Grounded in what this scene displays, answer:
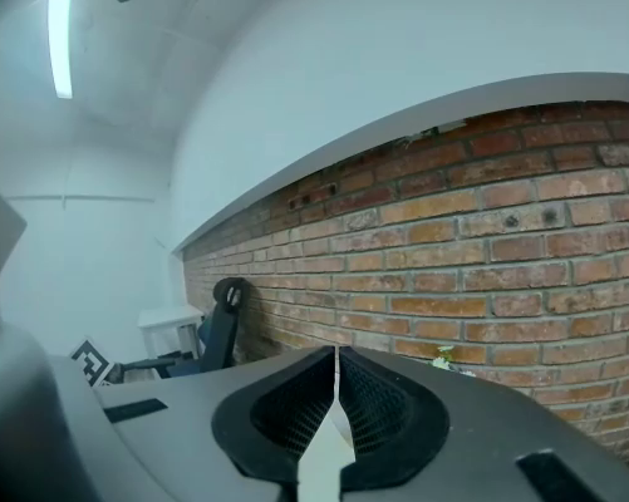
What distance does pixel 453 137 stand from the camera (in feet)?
1.069

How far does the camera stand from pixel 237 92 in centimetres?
78.2

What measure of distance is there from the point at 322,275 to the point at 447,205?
42.1 centimetres

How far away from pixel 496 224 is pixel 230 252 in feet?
3.962

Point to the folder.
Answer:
(319, 463)

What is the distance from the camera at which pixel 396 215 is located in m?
0.441

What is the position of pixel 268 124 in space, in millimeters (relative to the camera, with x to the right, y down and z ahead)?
(-167, -422, 576)

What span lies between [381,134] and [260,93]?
0.576 metres

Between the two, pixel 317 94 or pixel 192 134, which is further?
pixel 192 134

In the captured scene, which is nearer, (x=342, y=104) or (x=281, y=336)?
(x=342, y=104)

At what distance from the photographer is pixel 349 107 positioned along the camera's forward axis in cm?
35.9

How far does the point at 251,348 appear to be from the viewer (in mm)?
1005

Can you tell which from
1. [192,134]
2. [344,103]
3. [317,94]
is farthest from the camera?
[192,134]

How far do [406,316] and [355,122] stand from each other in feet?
1.545

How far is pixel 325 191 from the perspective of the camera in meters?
0.598

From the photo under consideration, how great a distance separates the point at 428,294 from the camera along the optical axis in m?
0.388

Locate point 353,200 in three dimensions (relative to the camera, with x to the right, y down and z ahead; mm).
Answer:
(110, -147, 528)

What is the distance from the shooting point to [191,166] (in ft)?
4.389
